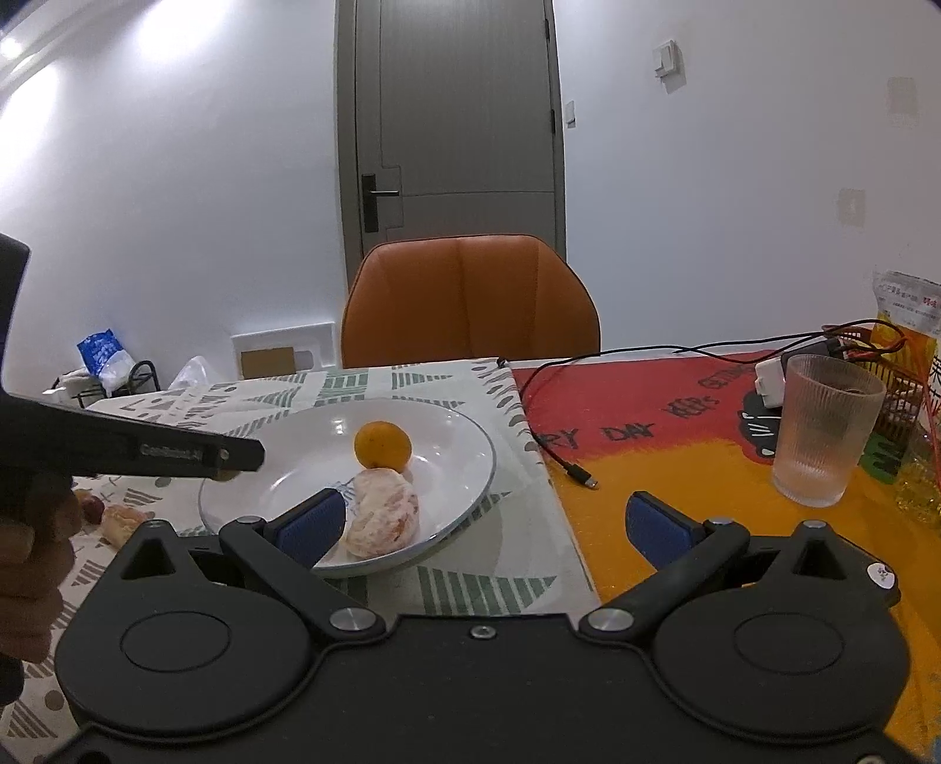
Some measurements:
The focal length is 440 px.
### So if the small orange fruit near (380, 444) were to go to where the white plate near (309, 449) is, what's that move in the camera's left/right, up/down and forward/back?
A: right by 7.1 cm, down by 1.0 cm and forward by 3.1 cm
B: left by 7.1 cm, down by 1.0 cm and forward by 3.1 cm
B: left by 7.1 cm, down by 1.0 cm and forward by 3.1 cm

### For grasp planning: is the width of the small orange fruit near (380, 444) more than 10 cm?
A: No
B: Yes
A: No

